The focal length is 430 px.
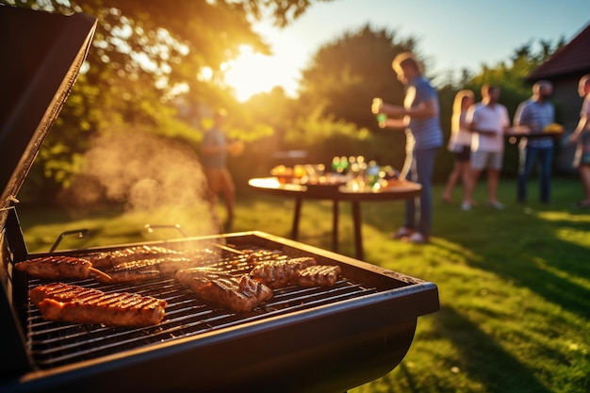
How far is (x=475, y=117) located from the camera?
9.34m

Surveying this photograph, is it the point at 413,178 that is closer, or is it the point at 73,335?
the point at 73,335

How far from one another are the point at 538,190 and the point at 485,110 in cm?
546

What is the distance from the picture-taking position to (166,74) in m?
6.05

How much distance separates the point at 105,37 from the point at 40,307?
14.4 feet

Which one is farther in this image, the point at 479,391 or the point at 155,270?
the point at 479,391

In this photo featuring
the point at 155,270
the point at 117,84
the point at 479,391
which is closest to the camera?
the point at 155,270

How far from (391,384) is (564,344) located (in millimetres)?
1504

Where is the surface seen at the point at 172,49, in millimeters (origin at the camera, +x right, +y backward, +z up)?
(-1631, -5785, 1964)

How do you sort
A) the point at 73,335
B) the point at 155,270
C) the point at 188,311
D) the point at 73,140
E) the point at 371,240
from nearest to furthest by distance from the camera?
the point at 73,335 < the point at 188,311 < the point at 155,270 < the point at 371,240 < the point at 73,140

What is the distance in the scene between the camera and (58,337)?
1484 millimetres

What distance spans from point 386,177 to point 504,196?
8251 mm

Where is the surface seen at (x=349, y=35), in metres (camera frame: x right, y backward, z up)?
(3.83, -30.62, 11.40)

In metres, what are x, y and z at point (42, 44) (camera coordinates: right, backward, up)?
(-0.85, -1.46, 0.51)

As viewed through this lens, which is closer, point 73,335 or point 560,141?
point 73,335

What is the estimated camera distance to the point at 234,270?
7.68 ft

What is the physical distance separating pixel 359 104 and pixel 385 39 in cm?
946

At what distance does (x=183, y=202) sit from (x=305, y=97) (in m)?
15.8

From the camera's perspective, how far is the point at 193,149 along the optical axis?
13.0 metres

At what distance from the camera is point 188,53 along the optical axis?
5.88m

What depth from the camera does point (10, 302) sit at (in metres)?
1.28

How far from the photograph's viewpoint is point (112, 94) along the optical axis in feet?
19.5

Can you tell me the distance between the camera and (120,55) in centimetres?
532
